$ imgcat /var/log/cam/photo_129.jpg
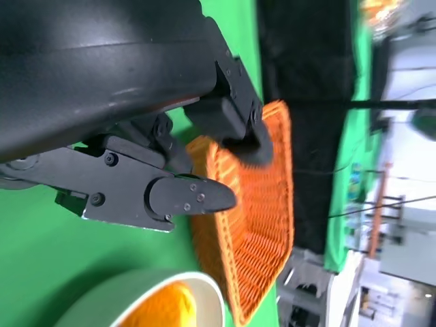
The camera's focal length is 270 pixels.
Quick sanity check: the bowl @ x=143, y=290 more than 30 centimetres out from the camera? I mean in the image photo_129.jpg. no
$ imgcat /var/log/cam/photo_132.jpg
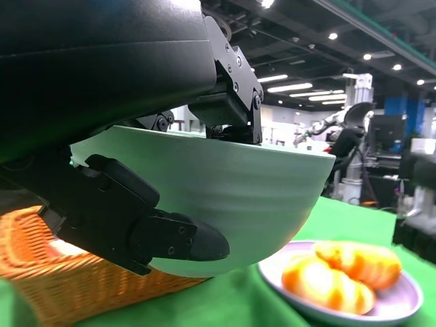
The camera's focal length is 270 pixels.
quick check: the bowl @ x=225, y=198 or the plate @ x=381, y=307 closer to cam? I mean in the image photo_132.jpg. Of the bowl @ x=225, y=198 and the plate @ x=381, y=307, nearest the camera position is the bowl.
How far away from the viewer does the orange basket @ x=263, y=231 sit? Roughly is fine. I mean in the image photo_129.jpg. The orange basket @ x=263, y=231 is at a depth of 50 centimetres.
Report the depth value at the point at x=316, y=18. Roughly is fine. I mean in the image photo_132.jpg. The point at x=316, y=18 appears at a camera distance of 471 centimetres.
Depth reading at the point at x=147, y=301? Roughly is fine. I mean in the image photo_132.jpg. The range from the camera to the point at x=147, y=301 is 31 centimetres.
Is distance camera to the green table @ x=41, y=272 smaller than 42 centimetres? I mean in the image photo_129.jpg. yes
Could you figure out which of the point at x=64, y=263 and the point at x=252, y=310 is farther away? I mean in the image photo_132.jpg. Given the point at x=64, y=263 and the point at x=252, y=310, the farther one from the lens is the point at x=252, y=310.
